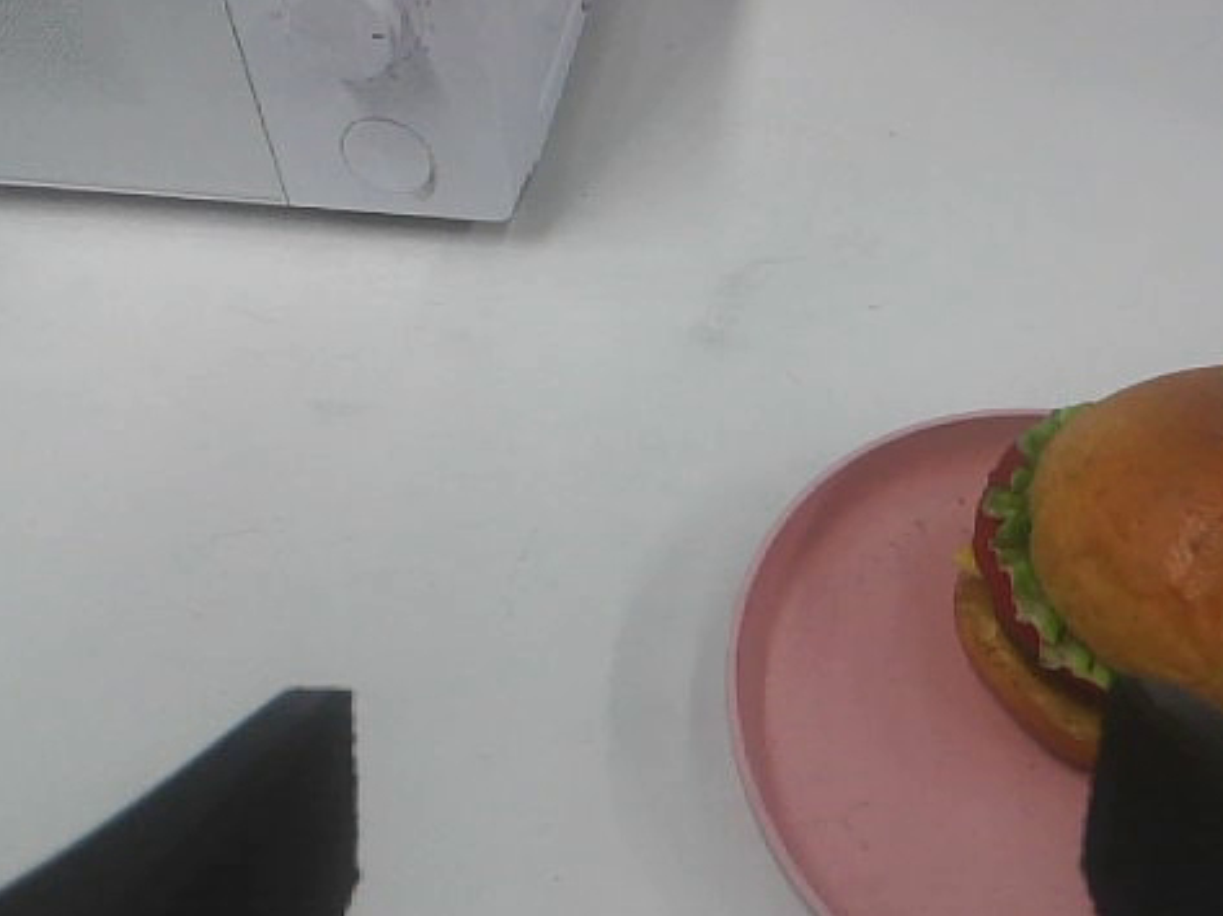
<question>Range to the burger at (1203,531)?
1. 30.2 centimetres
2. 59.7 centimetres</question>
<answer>1</answer>
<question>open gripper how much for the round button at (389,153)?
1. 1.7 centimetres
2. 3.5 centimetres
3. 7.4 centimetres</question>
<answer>2</answer>
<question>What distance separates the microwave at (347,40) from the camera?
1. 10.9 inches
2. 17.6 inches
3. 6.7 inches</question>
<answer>2</answer>
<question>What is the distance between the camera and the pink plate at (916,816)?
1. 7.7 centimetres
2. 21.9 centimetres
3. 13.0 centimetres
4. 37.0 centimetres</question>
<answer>4</answer>
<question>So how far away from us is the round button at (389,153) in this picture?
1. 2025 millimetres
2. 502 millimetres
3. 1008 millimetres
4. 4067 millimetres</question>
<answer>2</answer>
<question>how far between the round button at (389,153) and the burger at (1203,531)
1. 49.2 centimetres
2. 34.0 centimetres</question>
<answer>2</answer>
